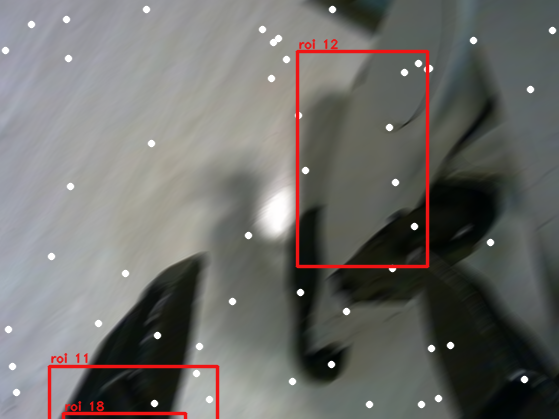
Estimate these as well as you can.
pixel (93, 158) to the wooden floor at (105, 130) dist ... 4 centimetres.
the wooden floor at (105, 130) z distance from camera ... 46 centimetres.
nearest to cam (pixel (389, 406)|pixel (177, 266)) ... Pixel (177, 266).
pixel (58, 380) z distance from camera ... 45 centimetres.
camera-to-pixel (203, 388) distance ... 46 centimetres.
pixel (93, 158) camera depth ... 46 centimetres.
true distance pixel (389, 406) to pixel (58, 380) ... 43 centimetres.
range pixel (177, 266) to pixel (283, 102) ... 41 centimetres.
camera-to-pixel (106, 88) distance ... 46 centimetres.
